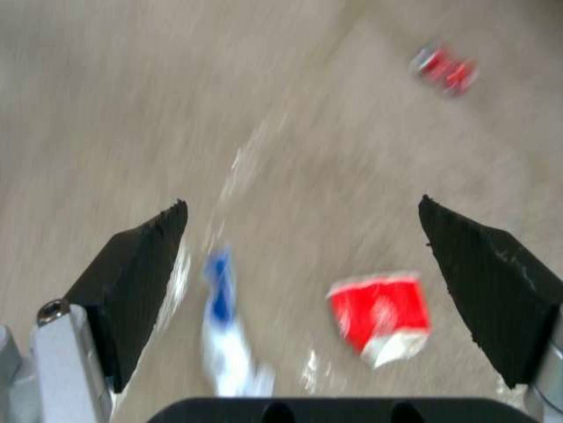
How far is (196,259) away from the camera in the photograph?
433 millimetres

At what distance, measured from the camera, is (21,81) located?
447 mm

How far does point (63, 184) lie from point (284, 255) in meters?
0.34

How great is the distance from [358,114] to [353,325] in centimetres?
32.6

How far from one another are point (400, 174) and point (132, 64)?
0.53 meters

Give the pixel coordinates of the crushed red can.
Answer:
(446,68)

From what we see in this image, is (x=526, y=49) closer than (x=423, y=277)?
No

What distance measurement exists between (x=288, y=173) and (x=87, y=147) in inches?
12.85

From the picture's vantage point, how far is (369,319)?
0.45m

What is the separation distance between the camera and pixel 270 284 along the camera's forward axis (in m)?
0.45

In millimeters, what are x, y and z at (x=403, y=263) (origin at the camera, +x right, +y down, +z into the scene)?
(218, 68, 518)

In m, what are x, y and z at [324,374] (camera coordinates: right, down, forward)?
(0.060, 0.182, 0.429)

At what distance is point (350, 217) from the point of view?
0.52 metres

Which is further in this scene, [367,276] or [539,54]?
[539,54]

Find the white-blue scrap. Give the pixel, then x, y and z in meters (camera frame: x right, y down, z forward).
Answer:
[229, 329], at (-0.071, 0.113, 0.371)

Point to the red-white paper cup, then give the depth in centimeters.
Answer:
(381,315), 45.6 centimeters

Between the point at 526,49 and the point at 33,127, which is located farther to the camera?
the point at 526,49

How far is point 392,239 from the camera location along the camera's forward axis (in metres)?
0.53

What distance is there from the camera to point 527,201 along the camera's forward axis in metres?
0.64

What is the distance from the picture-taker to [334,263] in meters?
0.48
